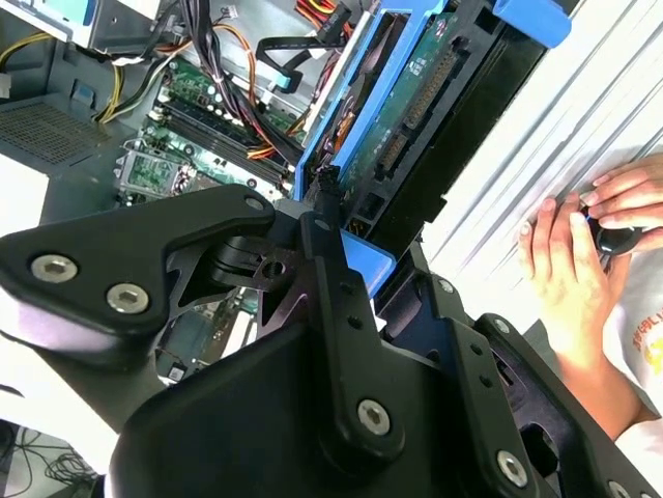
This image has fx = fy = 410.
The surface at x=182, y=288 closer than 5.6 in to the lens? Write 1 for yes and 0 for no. 1
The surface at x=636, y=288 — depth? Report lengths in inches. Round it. I'd estimate 23 in.
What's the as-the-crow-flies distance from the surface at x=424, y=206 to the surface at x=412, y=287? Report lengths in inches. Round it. About 1 in.
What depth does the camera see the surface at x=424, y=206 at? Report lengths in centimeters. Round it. 13 cm from the camera.
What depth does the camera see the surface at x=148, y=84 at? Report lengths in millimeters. The surface at x=148, y=84 sits about 406 mm away.
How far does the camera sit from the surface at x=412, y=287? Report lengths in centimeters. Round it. Close to 13 cm.
